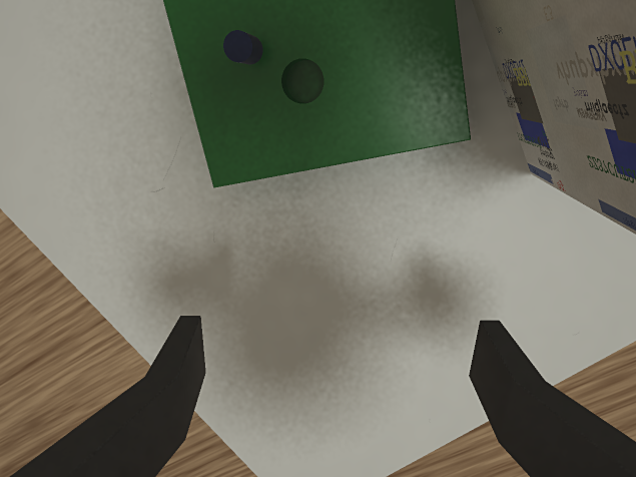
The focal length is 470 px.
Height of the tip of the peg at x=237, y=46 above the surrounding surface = 0.014 m
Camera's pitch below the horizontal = 71°
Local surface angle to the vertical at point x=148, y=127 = 90°
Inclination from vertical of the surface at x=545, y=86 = 0°
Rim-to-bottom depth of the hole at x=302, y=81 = 0.009 m
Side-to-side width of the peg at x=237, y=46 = 0.010 m
